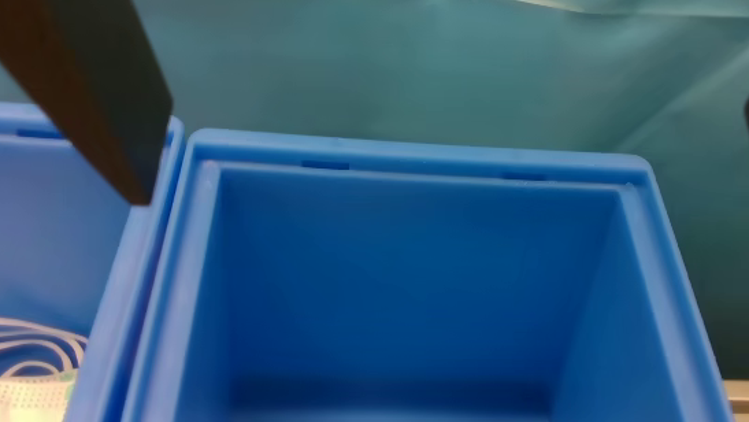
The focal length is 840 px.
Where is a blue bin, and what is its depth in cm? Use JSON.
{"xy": [451, 336], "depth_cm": 33.4}
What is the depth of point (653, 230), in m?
0.271
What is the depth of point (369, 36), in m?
0.412
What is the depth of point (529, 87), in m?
0.439
